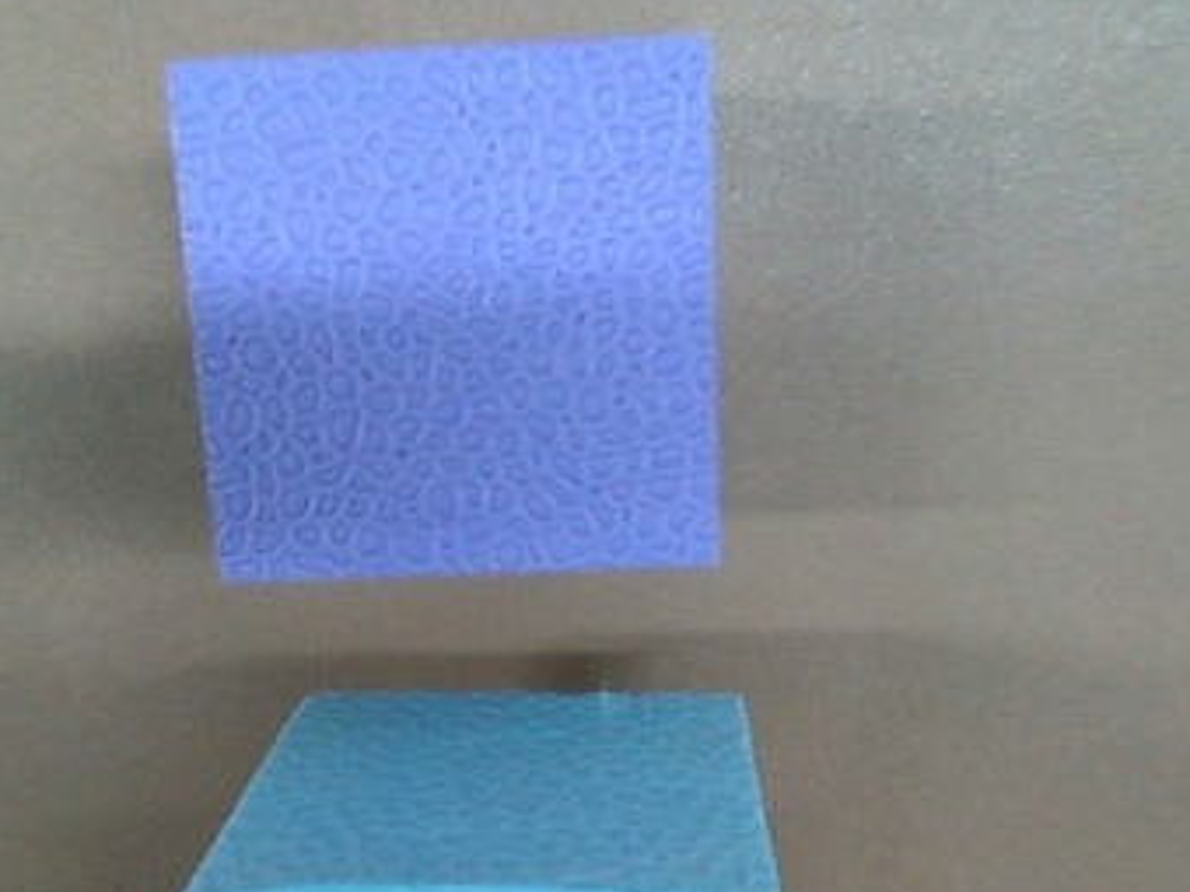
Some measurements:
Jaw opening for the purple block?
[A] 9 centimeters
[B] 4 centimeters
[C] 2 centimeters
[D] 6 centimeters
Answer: [D]
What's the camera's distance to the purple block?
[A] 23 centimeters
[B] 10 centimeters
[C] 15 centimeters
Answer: [C]
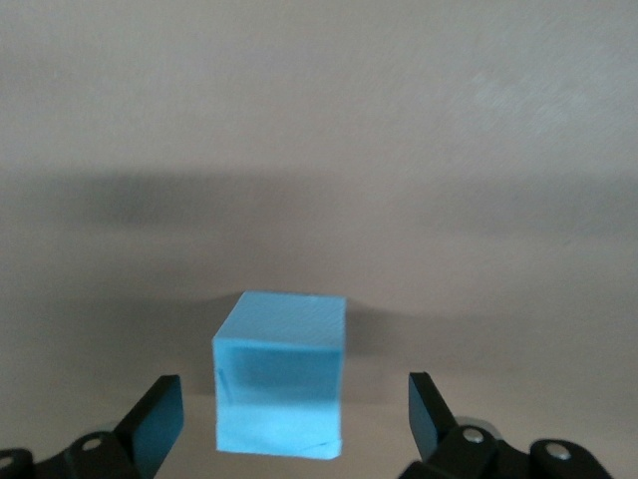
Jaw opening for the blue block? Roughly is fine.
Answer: 6 centimeters.
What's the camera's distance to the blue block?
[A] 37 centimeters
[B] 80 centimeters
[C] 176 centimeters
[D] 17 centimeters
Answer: [D]
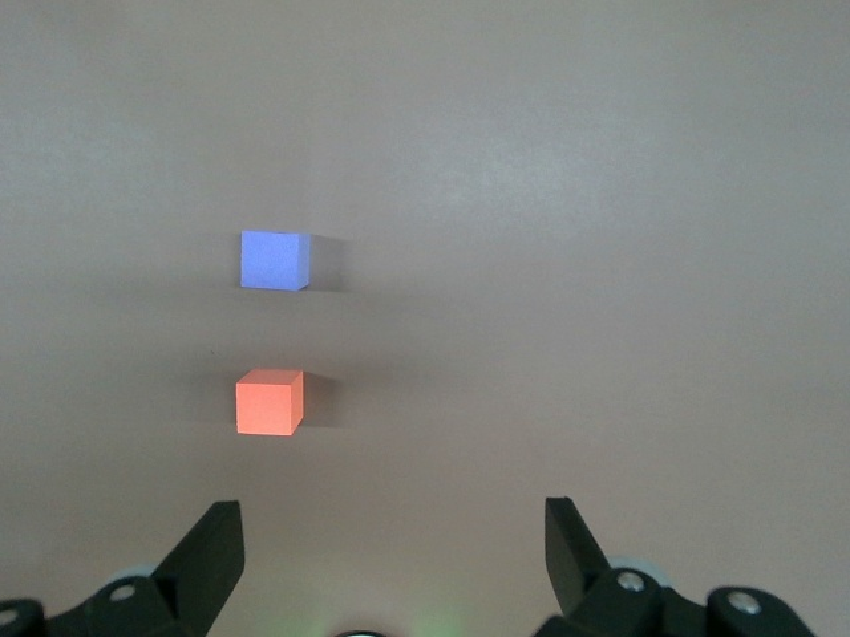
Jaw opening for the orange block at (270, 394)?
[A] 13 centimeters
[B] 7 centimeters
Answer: [B]
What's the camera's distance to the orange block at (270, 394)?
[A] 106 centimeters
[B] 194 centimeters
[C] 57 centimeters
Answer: [C]
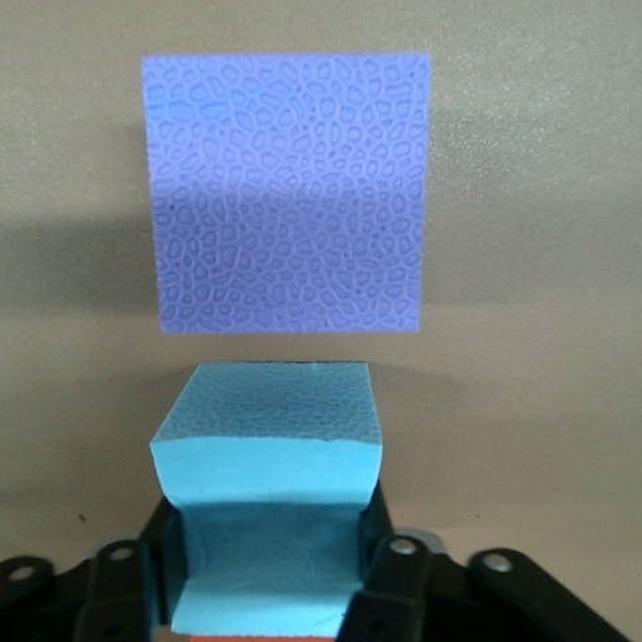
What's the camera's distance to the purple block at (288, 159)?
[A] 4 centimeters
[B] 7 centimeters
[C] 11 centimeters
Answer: [C]
